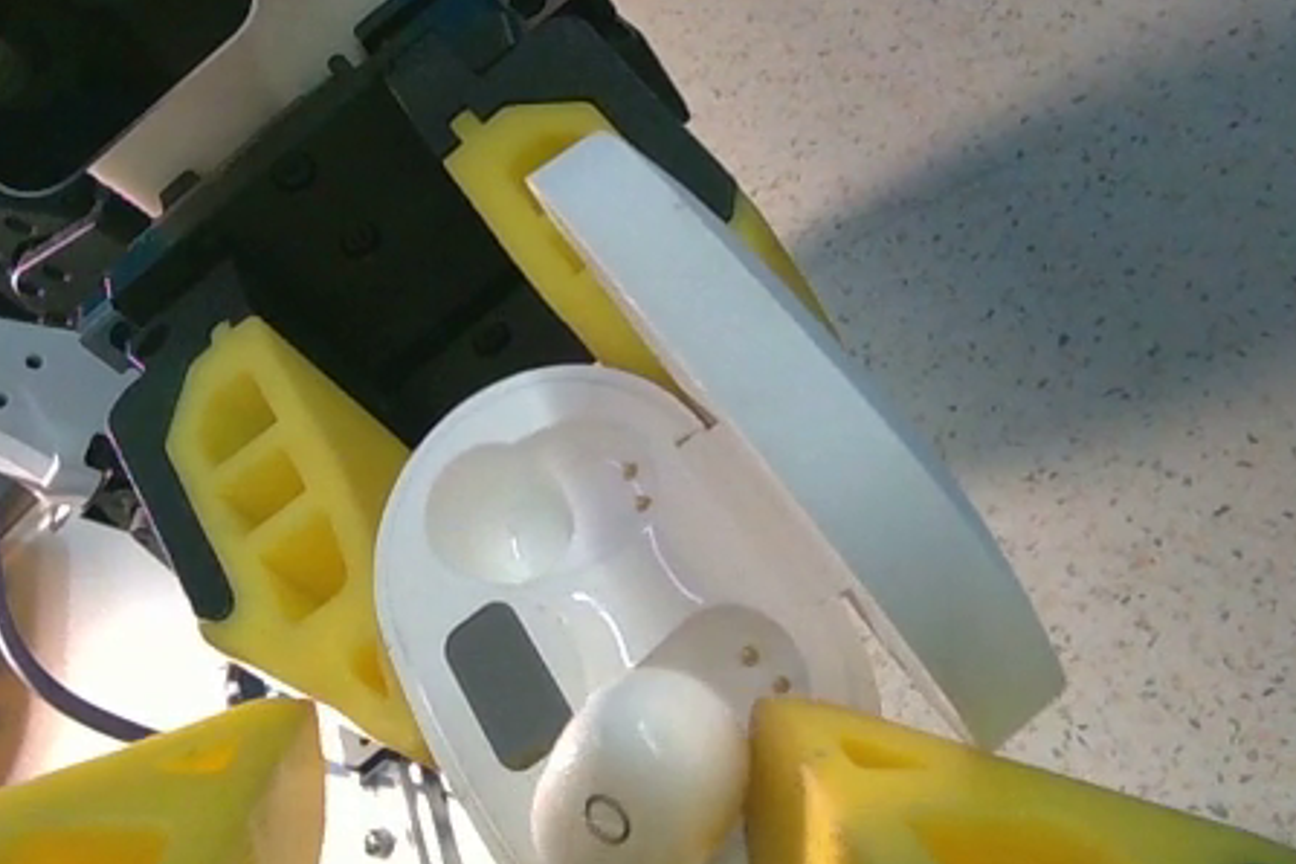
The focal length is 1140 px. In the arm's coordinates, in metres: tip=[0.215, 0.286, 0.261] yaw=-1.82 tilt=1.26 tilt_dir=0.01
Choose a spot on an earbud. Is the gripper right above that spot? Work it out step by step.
Earbud: at (633, 790)
Going straight down, the gripper lands at: (543, 758)
Offset right in the picture ≈ 0.008 m
Offset up in the picture ≈ -0.004 m
Picture right, in the arm's axes = (cos(yaw), sin(yaw)) = (cos(-1.82), sin(-1.82)) = (-0.247, -0.969)
Picture up, in the arm's axes = (-sin(yaw), cos(yaw)) = (0.969, -0.247)
Move = offset right × picture right + offset up × picture up = 0.008 × (-0.247, -0.969) + (-0.004) × (0.969, -0.247) = (-0.006, -0.007) m
Goal = tip + move = (0.215, 0.286) + (-0.006, -0.007) = (0.209, 0.279) m
Length of the move = √((-0.006)² + (-0.007)²) = 0.009 m
Lined up (within 0.02 m)? 0.009 < 0.02, so yes
